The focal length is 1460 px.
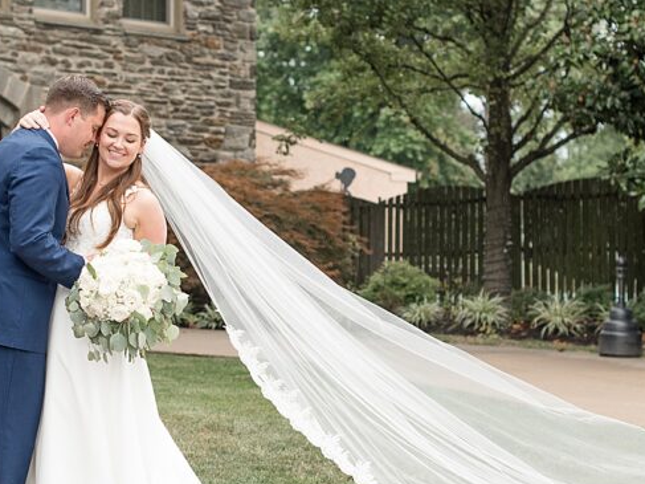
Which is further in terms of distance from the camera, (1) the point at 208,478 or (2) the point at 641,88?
(2) the point at 641,88

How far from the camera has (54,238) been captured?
556cm

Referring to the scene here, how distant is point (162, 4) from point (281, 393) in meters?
15.0

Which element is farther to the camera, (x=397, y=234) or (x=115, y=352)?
(x=397, y=234)

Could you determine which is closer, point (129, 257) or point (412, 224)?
point (129, 257)

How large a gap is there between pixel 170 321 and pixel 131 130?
767 mm

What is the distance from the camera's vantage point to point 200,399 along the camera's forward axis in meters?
11.2

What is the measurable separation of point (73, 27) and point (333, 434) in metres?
14.0

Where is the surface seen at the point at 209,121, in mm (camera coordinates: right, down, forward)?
(-1612, -1726, 20793)

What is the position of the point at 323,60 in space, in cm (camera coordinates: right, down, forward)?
(4, -513, 4117)

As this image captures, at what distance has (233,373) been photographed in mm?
13246

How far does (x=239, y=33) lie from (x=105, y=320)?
1595 cm

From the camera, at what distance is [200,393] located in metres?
11.6

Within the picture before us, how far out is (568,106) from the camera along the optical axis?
54.5 ft

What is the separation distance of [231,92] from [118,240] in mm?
15494

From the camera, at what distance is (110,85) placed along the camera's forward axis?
1968 cm

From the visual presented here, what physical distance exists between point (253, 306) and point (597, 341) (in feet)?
37.8

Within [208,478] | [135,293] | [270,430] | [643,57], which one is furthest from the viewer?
[643,57]

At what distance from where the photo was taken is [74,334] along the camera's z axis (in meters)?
5.52

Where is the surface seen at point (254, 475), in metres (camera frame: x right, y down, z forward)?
(-0.37, 1.29, 8.08)

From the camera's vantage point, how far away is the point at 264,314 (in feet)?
20.1

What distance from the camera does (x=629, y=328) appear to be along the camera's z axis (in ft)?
51.4

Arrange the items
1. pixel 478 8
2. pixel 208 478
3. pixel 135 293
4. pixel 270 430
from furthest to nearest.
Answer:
pixel 478 8, pixel 270 430, pixel 208 478, pixel 135 293
